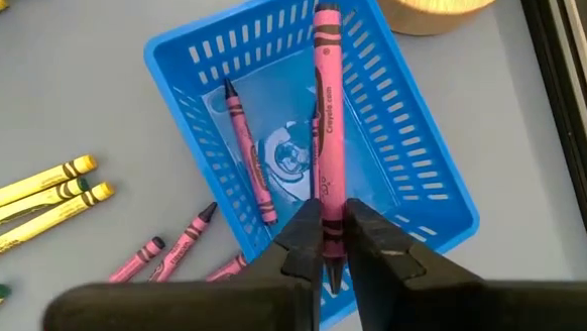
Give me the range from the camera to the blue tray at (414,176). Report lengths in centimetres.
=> roughly 19.3cm
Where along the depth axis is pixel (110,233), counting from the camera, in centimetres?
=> roughly 19.0cm
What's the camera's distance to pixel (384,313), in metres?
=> roughly 0.072m
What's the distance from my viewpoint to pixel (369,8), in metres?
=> roughly 0.163m
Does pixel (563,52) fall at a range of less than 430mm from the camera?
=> yes
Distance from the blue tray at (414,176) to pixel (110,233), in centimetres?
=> roughly 18.0cm
